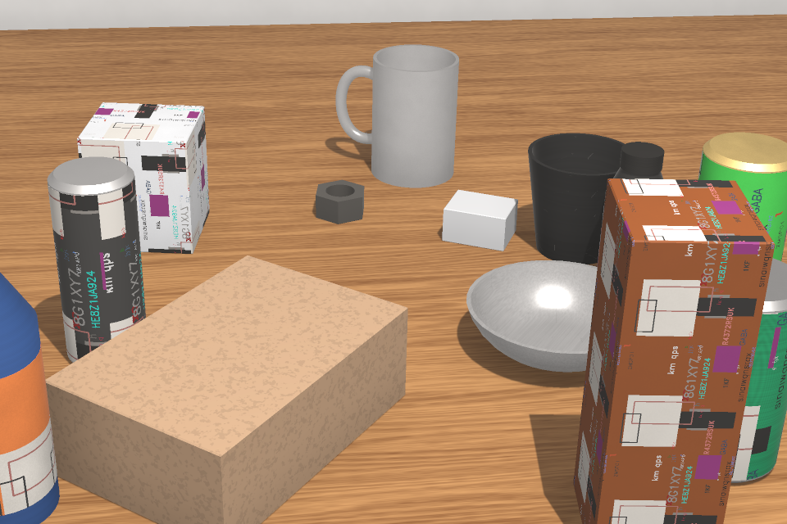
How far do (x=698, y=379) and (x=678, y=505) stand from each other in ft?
0.253

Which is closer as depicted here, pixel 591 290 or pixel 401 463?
pixel 401 463

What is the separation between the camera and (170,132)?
3.085 feet

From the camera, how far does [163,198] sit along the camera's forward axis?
3.106 feet

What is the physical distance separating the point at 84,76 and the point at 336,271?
513mm

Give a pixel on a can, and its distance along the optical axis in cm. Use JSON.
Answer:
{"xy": [96, 250], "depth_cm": 77.2}

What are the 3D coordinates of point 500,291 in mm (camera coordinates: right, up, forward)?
(76, -21, 883)

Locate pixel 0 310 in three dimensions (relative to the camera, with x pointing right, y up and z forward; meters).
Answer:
(-0.197, -0.024, 0.626)

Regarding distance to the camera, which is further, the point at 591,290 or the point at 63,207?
the point at 591,290

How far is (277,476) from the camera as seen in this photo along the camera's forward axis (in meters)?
0.687

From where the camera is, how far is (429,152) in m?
1.076

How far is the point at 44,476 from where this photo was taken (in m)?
0.676

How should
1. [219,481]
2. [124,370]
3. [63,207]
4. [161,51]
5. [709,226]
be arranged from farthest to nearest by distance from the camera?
1. [161,51]
2. [63,207]
3. [124,370]
4. [219,481]
5. [709,226]

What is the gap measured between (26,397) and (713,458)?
35.3 cm

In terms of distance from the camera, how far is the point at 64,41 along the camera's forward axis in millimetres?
1428

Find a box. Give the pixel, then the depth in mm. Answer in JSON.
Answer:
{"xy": [228, 395], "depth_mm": 680}

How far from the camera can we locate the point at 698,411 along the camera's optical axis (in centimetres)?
61.5

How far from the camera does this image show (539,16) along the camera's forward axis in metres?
1.547

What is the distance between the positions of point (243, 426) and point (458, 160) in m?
0.540
